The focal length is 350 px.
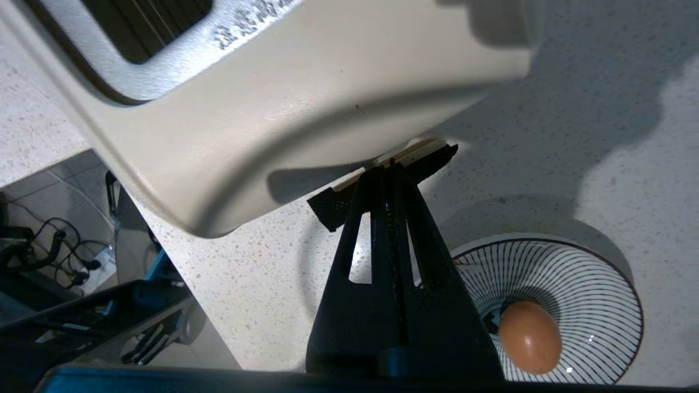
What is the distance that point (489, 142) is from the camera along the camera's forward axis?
25.3 centimetres

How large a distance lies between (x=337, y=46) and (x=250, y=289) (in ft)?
0.909

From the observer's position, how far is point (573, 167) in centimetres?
25.4

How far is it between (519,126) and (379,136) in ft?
0.622

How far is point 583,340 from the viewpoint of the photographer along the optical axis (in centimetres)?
29.2

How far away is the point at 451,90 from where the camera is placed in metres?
0.088

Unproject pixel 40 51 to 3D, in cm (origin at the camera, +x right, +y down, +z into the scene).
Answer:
(-7.8, -3.6, 8.8)

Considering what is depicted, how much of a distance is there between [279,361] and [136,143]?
1.007 feet

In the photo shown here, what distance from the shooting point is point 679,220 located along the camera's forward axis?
0.263 meters

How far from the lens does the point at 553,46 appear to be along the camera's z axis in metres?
0.228

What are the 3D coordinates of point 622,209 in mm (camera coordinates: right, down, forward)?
(201, 9, 262)

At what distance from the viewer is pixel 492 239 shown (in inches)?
9.87

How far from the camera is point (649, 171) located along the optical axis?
251mm

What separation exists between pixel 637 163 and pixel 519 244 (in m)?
0.099

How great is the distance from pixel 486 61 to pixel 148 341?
0.769 m

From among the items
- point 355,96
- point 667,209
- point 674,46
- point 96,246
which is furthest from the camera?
point 96,246

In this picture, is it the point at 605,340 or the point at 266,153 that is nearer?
the point at 266,153

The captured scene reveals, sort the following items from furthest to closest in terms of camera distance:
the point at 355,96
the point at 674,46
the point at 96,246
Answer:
the point at 96,246
the point at 674,46
the point at 355,96

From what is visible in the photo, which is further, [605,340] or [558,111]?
[605,340]

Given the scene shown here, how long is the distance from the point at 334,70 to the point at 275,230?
8.83 inches

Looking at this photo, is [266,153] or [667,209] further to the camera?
[667,209]

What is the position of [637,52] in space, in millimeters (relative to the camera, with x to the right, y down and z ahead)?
(182, -92, 225)

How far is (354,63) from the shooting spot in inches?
3.28
